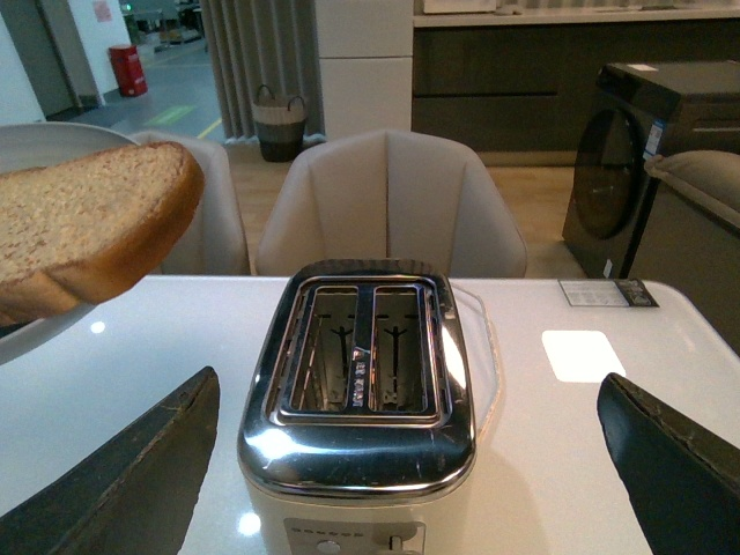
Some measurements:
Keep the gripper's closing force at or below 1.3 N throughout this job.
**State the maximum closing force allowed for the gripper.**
1.3 N

**Compare the depth of the spot at (608, 293) and the dark appliance at (648, 149). Which is farther? Return JSON.**
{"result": "dark appliance"}

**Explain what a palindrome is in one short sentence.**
A palindrome is a word or phrase that reads the same forwards and backwards.

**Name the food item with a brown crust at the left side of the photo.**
A slice of bread

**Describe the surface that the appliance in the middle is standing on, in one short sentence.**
It is standing on a smooth, glossy white table.

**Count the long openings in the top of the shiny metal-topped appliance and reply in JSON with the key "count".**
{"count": 2}

**farther from camera: the surface at (354, 313) or the toaster at (357, 446)? Return JSON.**
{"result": "surface at (354, 313)"}

